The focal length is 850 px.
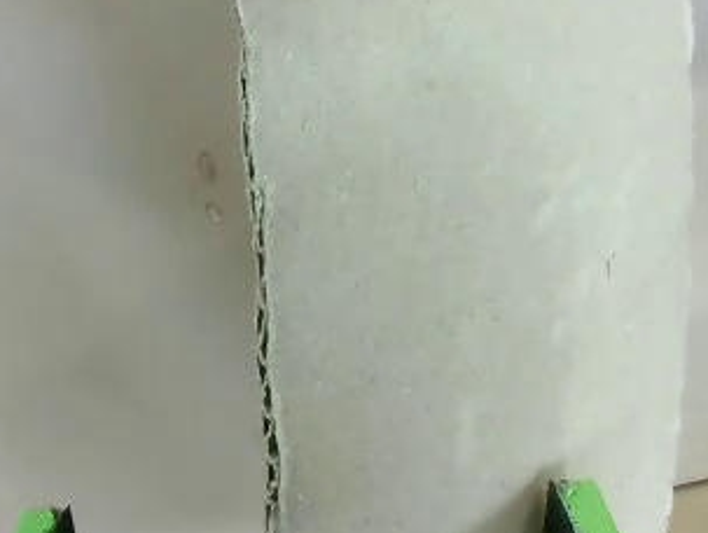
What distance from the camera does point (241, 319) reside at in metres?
0.271

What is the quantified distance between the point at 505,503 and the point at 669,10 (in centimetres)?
9.3

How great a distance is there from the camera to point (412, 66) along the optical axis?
0.130 meters

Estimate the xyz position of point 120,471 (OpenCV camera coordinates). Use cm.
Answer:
(-7.8, 7.0, 27.5)

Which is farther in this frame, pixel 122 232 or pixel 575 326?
pixel 122 232

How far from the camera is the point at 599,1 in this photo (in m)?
0.137

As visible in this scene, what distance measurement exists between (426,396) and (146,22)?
0.160 metres

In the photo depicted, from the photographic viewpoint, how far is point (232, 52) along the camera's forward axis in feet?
0.827

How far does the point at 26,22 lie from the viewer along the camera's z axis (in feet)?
0.777

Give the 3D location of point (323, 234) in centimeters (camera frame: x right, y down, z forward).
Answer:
(-0.5, -0.5, 13.1)

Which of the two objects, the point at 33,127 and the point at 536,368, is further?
the point at 33,127

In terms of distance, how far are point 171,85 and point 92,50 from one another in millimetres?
27

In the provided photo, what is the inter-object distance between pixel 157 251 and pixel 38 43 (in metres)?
0.075

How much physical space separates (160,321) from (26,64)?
3.61 inches

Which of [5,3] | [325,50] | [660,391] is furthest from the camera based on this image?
[5,3]

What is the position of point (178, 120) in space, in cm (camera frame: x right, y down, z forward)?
(-5.3, -4.5, 25.3)

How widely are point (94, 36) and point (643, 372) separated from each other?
18.3cm

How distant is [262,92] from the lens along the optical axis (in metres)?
0.125

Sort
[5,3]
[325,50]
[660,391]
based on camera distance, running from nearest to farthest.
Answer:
[325,50], [660,391], [5,3]

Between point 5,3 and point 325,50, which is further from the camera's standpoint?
point 5,3

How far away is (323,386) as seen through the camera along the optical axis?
0.442 ft

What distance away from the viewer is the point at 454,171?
135 millimetres

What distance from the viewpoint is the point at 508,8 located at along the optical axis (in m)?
0.133
